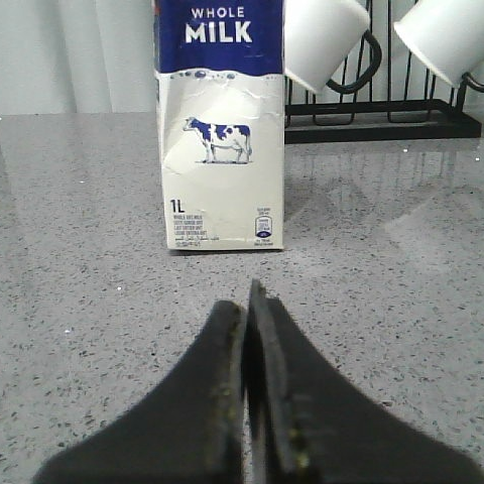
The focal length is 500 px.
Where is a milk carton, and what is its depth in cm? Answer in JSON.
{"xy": [218, 52], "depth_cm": 26.9}
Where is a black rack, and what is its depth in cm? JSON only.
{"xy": [363, 115], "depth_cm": 63.3}
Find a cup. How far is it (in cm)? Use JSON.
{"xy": [451, 34], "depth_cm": 46.4}
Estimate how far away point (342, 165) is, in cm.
47.1
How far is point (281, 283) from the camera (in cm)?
28.7
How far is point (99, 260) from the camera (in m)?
0.321
